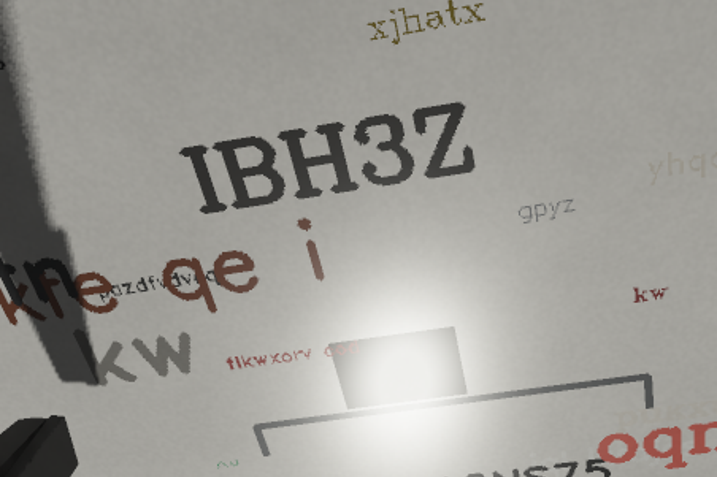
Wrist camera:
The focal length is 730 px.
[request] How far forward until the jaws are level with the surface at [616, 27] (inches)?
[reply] 0.4 in
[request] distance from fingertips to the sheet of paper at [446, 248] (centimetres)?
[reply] 2.7 cm
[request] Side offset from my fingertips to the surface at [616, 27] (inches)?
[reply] 0.7 in right
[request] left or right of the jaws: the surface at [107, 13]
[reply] Left
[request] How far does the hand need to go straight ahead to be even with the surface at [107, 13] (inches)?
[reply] 0.4 in
